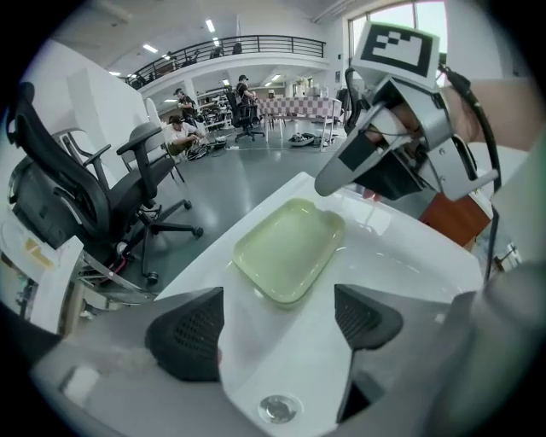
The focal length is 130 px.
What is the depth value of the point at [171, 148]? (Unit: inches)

Close to 64.7 in.

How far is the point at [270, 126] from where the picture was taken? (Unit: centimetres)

Estimated at 308.6 cm.

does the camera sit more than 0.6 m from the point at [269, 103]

yes

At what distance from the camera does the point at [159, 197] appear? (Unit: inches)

Approximately 44.0 in.

